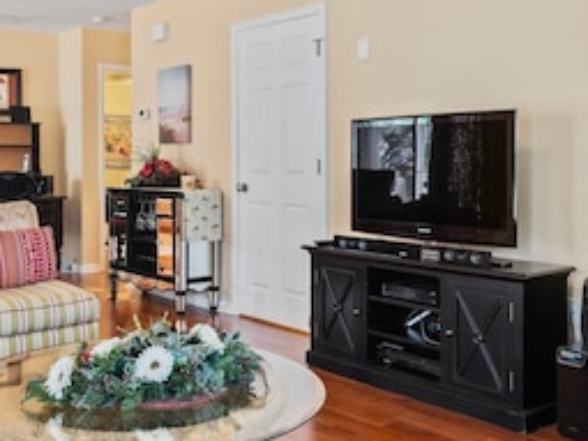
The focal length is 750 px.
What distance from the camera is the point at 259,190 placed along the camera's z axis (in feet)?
17.5

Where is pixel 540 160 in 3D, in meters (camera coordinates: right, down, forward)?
(1.16, -0.30, 3.78)

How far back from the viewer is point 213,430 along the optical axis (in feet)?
7.08

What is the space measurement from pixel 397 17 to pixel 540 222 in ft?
4.60

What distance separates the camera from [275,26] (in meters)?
5.10

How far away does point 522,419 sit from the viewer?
11.2 feet

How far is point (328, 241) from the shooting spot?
4.42 meters

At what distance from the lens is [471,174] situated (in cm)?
372

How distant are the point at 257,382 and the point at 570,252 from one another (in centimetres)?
183

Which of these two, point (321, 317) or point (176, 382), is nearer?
point (176, 382)

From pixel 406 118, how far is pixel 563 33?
0.82 m

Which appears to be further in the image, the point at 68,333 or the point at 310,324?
the point at 310,324

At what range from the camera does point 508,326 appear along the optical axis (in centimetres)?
345

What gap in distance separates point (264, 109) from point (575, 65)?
2210 millimetres

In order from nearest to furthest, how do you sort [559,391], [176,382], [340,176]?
1. [176,382]
2. [559,391]
3. [340,176]

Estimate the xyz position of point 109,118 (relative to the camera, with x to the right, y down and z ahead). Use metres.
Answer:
(-1.91, -1.05, 7.55)

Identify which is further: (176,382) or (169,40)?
(169,40)

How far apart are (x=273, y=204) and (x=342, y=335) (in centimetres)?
138

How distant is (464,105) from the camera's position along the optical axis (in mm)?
4057

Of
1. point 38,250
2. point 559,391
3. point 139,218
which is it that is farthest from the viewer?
point 139,218

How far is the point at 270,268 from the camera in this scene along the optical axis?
5.31 m

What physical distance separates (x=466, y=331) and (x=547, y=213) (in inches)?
27.7

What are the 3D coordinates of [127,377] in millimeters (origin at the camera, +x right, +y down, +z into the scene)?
(-516, 477, 2320)
